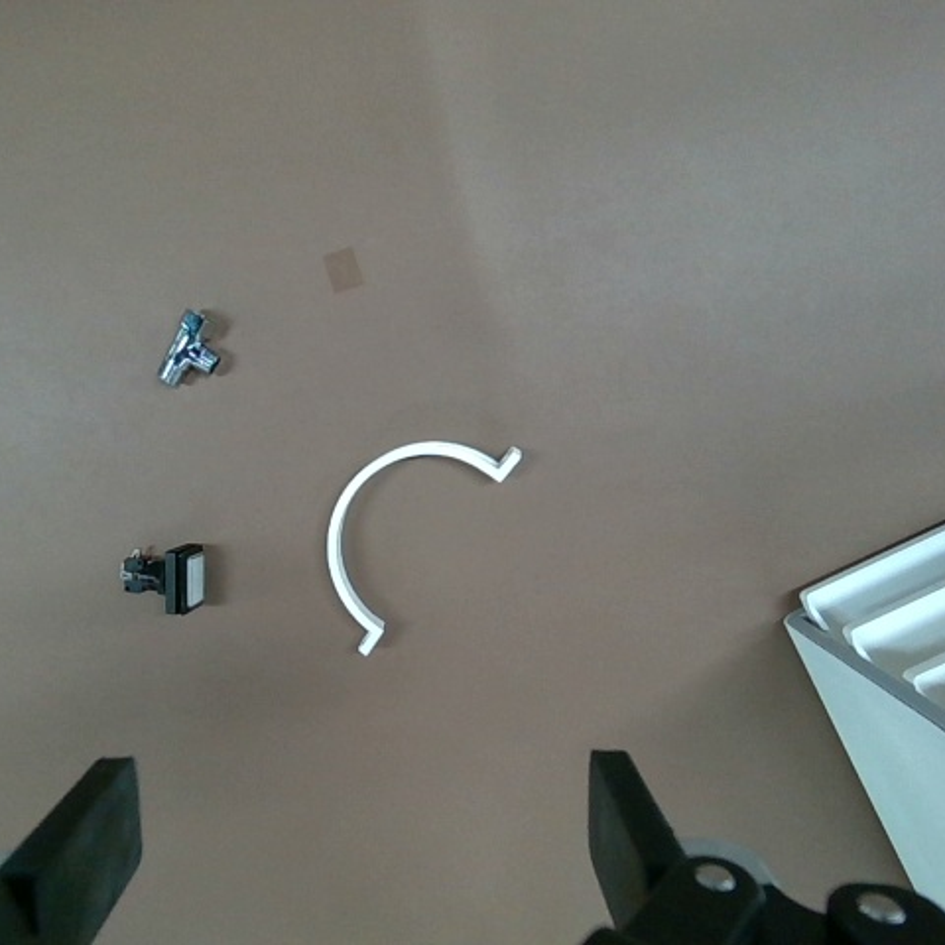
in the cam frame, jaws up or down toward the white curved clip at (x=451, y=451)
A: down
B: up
B
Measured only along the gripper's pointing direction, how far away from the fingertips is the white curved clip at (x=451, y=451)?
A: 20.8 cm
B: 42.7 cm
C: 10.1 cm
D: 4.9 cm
B
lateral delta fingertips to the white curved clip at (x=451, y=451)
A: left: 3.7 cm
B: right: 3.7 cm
B
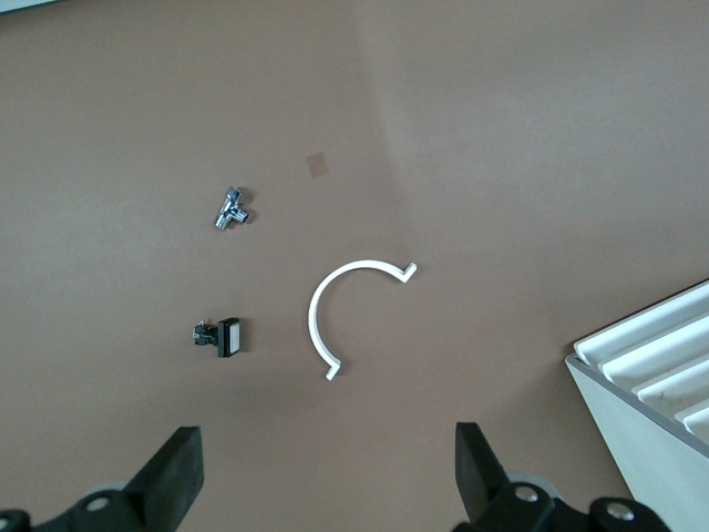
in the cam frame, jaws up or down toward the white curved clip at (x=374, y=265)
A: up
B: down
A
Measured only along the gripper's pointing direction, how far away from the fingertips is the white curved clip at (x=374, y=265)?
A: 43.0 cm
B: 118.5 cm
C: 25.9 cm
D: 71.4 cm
A
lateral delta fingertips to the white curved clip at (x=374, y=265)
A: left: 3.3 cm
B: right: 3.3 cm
B
